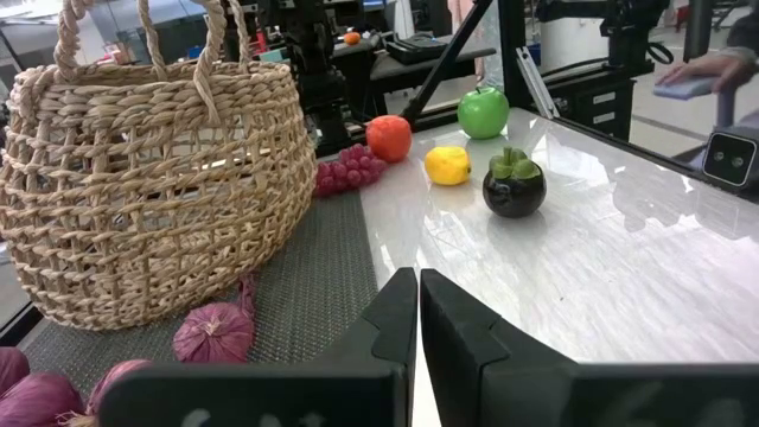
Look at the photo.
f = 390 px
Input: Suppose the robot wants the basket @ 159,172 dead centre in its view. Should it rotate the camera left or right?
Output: left
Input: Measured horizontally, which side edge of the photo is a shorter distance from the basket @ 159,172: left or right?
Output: left
